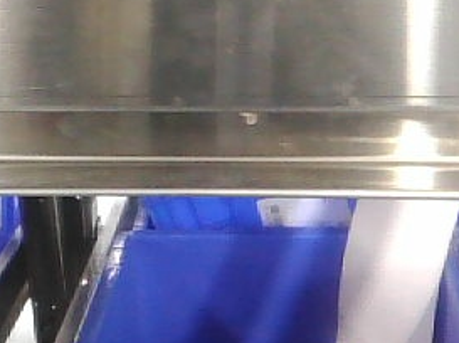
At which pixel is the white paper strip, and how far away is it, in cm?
(397, 251), 84.1 cm
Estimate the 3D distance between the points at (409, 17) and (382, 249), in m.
0.62
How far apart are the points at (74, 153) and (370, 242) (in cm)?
60.1
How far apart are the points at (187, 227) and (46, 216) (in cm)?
39.0
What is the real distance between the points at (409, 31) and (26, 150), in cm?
14.9
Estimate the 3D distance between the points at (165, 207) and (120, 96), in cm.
67.0
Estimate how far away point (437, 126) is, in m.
0.30
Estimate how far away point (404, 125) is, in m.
0.30
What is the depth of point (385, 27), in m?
0.26
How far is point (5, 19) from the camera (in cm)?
26.9
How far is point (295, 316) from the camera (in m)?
0.90
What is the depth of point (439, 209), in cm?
83.1
